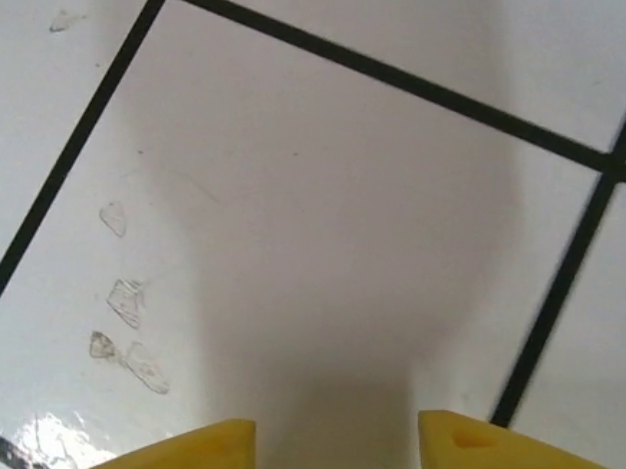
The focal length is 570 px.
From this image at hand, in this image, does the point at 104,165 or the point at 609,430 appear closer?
the point at 609,430

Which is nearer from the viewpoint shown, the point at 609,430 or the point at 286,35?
the point at 609,430

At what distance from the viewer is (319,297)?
10.7cm

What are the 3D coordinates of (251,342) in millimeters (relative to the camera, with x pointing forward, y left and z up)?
(107, 12, -20)

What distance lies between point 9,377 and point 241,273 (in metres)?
0.05

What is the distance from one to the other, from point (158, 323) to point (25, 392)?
0.03 meters

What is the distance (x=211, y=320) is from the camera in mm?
109

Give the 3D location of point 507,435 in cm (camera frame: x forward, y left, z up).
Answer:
(7.8, -2.7, -2.8)

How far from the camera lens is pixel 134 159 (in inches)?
4.62

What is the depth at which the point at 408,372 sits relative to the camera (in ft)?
0.34

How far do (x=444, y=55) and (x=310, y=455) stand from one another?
0.265ft

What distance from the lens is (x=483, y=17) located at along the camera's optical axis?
11.2 centimetres

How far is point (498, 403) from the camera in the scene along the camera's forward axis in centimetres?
10.0

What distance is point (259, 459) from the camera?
10.4cm

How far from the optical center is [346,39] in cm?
11.6

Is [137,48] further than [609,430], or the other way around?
[137,48]

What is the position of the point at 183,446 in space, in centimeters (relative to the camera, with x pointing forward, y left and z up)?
(7.8, 1.8, -2.9)

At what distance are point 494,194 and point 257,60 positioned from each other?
0.06m

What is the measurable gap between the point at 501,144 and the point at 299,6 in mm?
51

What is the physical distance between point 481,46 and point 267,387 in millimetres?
78

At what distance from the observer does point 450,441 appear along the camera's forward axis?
0.08 m
